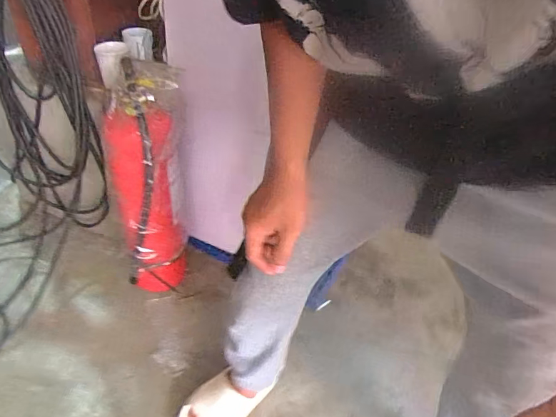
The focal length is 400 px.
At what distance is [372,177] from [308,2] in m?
0.229

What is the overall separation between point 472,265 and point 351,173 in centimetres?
17.3

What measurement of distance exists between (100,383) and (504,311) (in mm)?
907

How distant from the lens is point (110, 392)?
3.158ft

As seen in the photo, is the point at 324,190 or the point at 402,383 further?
the point at 402,383

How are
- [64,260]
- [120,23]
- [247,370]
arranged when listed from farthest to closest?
[64,260] > [120,23] > [247,370]

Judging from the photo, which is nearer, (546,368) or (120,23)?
(546,368)

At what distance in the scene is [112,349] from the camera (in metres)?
1.044

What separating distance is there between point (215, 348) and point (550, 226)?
90.5cm

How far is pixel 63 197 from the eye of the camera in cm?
122.4

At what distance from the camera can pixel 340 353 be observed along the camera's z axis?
3.538ft

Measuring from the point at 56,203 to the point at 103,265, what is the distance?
0.813ft

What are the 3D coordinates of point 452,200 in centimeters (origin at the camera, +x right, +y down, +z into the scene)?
(19.8, -0.9, 47.6)

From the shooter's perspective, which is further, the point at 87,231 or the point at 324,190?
the point at 87,231

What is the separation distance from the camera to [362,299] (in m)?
1.239

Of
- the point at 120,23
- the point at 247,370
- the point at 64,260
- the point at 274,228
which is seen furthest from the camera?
the point at 64,260

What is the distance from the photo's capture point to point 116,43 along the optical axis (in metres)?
0.989

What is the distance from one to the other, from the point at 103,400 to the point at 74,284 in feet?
1.150

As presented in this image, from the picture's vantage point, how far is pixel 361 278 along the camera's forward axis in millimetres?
1283

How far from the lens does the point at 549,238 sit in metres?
0.454

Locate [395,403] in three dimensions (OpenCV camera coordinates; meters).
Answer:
(0.288, 0.480, 1.018)

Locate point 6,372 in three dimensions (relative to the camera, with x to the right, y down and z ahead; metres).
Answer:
(-0.664, 0.401, 0.931)

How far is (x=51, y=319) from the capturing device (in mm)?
1043
